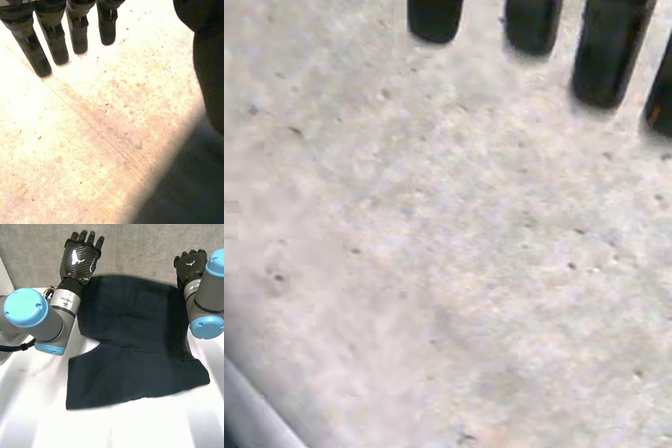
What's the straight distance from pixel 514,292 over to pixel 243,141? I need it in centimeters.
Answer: 24.7
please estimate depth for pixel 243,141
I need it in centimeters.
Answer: 50.9
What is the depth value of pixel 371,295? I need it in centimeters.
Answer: 51.1
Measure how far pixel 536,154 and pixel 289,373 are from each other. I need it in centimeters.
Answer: 26.7
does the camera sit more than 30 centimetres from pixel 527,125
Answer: yes
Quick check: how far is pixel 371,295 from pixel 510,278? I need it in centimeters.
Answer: 11.2
